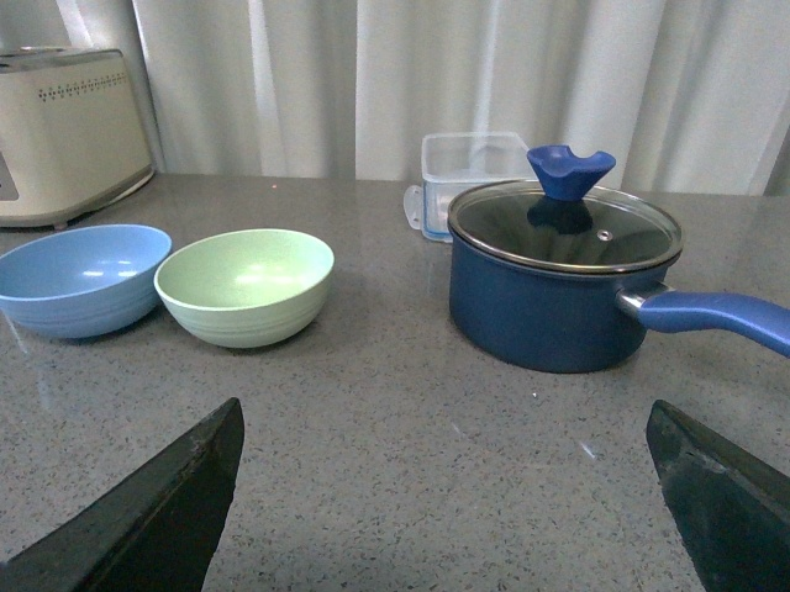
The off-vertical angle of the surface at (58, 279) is 40 deg.
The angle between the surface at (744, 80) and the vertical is 2 deg.
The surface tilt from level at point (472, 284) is 87 deg.
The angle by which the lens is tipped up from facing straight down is 60 deg.
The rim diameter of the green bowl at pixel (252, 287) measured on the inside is 128 mm.
